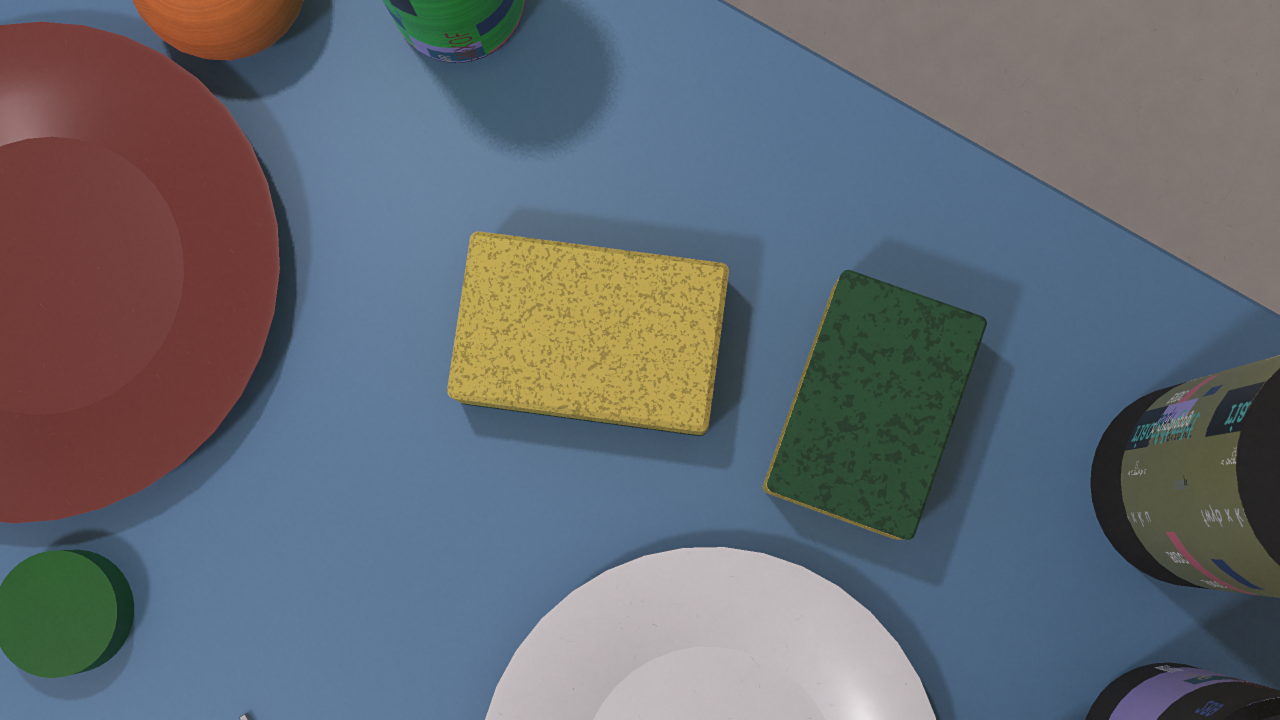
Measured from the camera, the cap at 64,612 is 55 centimeters away.
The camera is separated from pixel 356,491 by 57 centimeters.
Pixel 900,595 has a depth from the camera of 56 centimeters.
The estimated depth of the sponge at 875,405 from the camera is 54 centimeters.
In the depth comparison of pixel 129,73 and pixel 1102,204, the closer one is pixel 129,73.
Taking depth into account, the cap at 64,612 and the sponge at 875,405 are 31 centimeters apart.
